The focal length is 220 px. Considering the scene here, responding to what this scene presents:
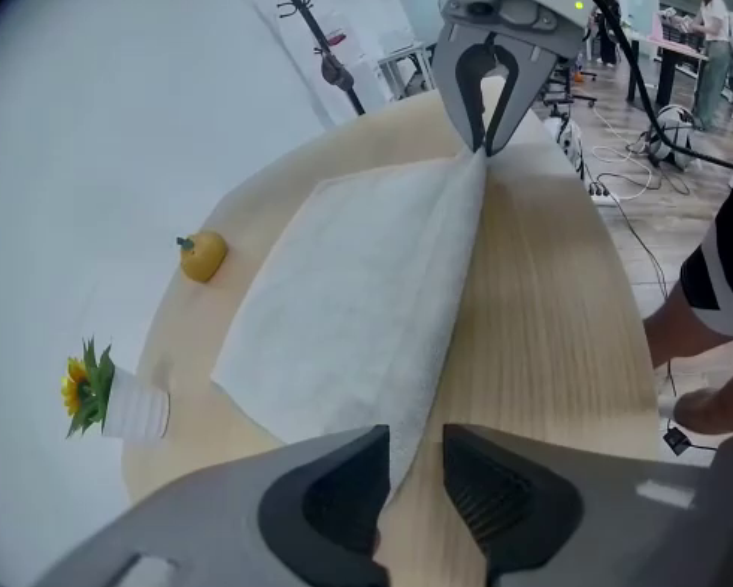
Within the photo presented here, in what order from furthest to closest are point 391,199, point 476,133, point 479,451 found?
point 391,199, point 476,133, point 479,451

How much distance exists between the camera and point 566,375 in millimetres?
80

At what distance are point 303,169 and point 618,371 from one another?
52.6 cm

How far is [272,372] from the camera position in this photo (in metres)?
0.185

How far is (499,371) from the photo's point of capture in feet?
0.328

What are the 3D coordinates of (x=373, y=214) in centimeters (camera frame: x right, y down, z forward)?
(0.6, -7.9, 22.1)

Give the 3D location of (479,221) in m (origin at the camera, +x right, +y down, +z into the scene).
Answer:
(0.085, -0.057, 0.156)

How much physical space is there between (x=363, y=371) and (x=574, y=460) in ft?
0.379

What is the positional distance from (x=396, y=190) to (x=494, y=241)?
0.405 ft

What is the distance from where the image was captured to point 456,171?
0.196 meters

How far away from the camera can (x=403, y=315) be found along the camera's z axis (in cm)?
13.8

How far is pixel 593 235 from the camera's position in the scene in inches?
4.05

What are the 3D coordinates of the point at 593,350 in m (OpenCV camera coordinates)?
(0.115, 0.027, 0.077)

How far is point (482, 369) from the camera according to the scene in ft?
0.346

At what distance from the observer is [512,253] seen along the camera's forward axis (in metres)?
0.129

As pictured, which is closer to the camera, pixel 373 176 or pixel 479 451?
pixel 479 451

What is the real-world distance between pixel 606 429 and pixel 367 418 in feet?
0.418

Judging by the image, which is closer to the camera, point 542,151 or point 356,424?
point 356,424

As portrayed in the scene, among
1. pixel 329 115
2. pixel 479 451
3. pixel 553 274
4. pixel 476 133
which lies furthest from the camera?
pixel 329 115

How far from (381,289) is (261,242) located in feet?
0.838

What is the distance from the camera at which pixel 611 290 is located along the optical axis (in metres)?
0.083

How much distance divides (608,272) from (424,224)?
137 millimetres

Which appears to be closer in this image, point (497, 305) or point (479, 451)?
point (479, 451)
